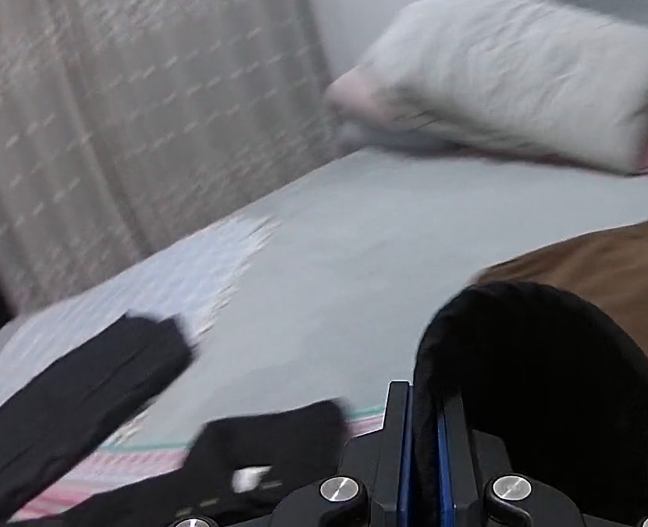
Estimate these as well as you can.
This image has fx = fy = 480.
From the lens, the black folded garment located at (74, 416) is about 78.1 cm away.
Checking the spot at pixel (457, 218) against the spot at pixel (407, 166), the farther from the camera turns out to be the spot at pixel (407, 166).
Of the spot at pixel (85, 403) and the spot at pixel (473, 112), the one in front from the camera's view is the spot at pixel (85, 403).
